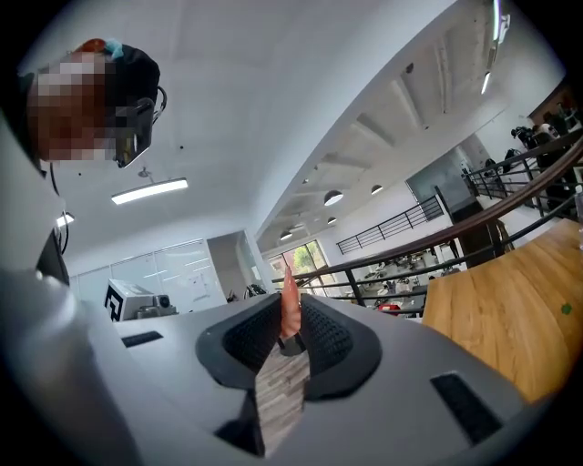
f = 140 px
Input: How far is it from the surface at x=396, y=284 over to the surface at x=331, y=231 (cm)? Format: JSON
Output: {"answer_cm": 389.8}
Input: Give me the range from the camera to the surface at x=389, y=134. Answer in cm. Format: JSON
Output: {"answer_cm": 317.5}
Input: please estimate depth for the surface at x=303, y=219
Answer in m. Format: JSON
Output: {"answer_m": 5.913}
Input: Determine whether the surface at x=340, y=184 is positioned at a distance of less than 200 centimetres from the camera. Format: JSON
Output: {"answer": false}
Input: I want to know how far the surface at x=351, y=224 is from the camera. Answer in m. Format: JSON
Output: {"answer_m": 6.291}
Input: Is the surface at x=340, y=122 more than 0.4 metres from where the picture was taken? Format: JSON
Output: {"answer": true}
